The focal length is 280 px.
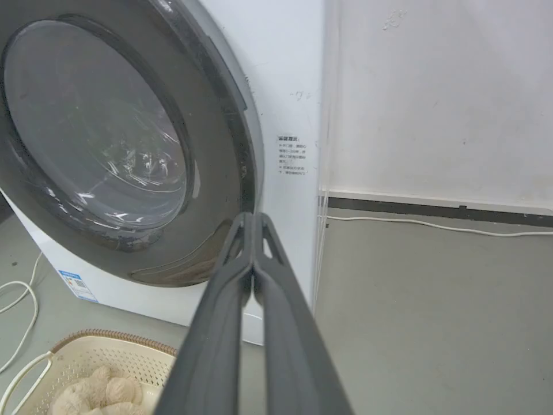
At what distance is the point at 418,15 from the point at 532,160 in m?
0.48

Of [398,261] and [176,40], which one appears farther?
[398,261]

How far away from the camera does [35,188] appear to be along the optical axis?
0.43 metres

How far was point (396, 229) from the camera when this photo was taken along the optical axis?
0.91 metres

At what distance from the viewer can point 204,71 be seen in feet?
0.79

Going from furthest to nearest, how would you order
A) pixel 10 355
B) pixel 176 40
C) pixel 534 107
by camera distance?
pixel 534 107
pixel 10 355
pixel 176 40

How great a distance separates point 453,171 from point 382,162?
0.19 m

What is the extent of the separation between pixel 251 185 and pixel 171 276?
0.766 ft

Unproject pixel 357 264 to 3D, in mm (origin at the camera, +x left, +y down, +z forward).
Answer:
(-221, 156, 809)

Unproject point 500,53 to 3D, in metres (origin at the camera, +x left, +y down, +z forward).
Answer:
(-0.498, -0.343, 0.653)

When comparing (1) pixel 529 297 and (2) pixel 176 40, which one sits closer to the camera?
(2) pixel 176 40

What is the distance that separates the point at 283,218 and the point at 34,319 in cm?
77.5

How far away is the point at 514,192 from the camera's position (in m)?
0.83

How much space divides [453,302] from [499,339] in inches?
4.17

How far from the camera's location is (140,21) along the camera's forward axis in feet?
0.75

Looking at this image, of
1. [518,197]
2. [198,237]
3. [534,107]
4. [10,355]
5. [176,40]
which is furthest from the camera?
[518,197]

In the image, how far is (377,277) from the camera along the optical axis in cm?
76.7

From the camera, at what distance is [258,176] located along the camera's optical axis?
290 millimetres

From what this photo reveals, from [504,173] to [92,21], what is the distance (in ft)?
3.20

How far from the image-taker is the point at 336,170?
0.91 m

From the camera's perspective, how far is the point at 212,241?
1.188ft

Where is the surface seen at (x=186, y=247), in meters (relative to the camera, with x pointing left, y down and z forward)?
(0.125, 0.056, 0.387)
